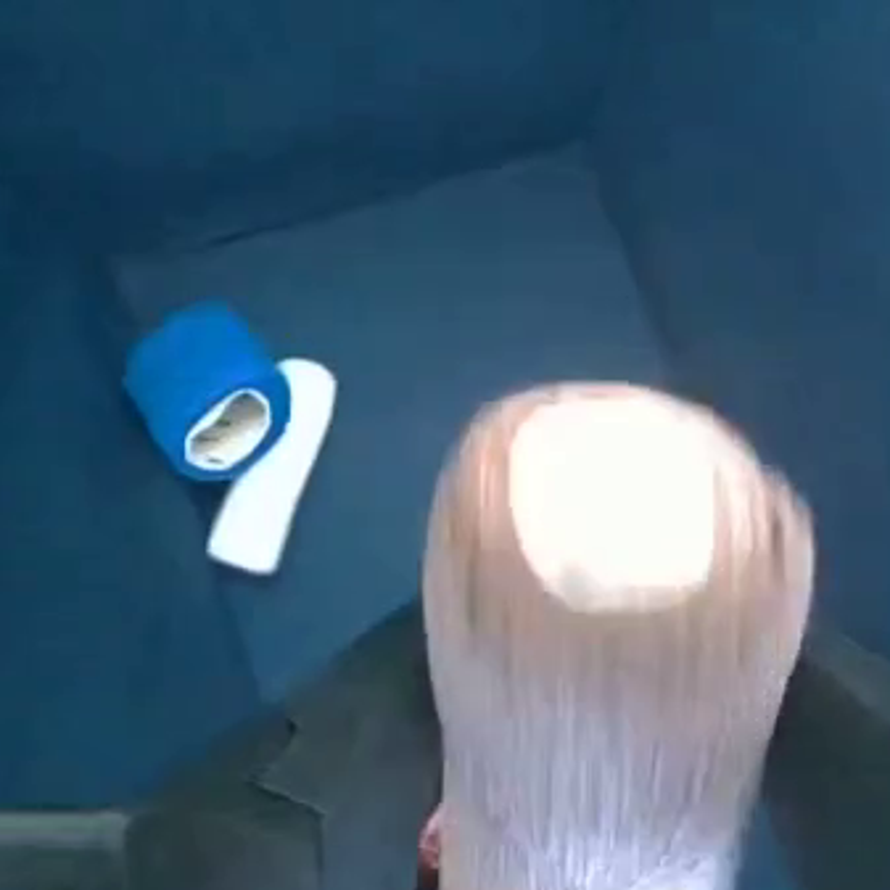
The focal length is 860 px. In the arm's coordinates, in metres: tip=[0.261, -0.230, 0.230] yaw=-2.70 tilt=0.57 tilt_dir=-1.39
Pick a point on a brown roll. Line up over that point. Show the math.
Brown roll: at (614, 529)
Spot straight below the gripper: (589, 626)
Offset right in the picture ≈ -0.006 m (measured in the arm's xy plane; from this camera angle, the point appears right of the landing spot)
Offset up in the picture ≈ 0.008 m
Picture right, in the arm's axes = (cos(yaw), sin(yaw)) = (cos(-2.70), sin(-2.70)) = (-0.904, -0.427)
Picture up, in the arm's axes = (-sin(yaw), cos(yaw)) = (0.427, -0.904)
Move = offset right × picture right + offset up × picture up = -0.006 × (-0.904, -0.427) + 0.008 × (0.427, -0.904) = (0.009, -0.005) m
Goal = tip + move = (0.261, -0.230) + (0.009, -0.005) = (0.270, -0.235) m
Distance to move = √(0.009² + (-0.005)²) = 0.010 m
Lined up before the move (within 0.02 m)? 0.010 < 0.02, so yes
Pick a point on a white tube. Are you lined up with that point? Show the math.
White tube: at (270, 503)
Spot straight below the gripper: (589, 626)
Offset right in the picture ≈ -0.061 m
Offset up in the picture ≈ 0.046 m
Picture right, in the arm's axes = (cos(yaw), sin(yaw)) = (cos(-2.70), sin(-2.70)) = (-0.904, -0.427)
Picture up, in the arm's axes = (-sin(yaw), cos(yaw)) = (0.427, -0.904)
Move = offset right × picture right + offset up × picture up = -0.061 × (-0.904, -0.427) + 0.046 × (0.427, -0.904) = (0.075, -0.016) m
Goal = tip + move = (0.261, -0.230) + (0.075, -0.016) = (0.336, -0.246) m
Distance to move = √(0.075² + (-0.016)²) = 0.077 m
Lined up (within 0.02 m)? 0.077 ≥ 0.02, so no
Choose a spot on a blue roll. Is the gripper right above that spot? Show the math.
Blue roll: at (196, 397)
Spot straight below the gripper: (589, 626)
Offset right in the picture ≈ -0.084 m
Offset up in the picture ≈ 0.076 m
Picture right, in the arm's axes = (cos(yaw), sin(yaw)) = (cos(-2.70), sin(-2.70)) = (-0.904, -0.427)
Picture up, in the arm's axes = (-sin(yaw), cos(yaw)) = (0.427, -0.904)
Move = offset right × picture right + offset up × picture up = -0.084 × (-0.904, -0.427) + 0.076 × (0.427, -0.904) = (0.108, -0.033) m
Goal = tip + move = (0.261, -0.230) + (0.108, -0.033) = (0.369, -0.263) m
Distance to move = √(0.108² + (-0.033)²) = 0.113 m
Lined up (within 0.02 m)? 0.113 ≥ 0.02, so no
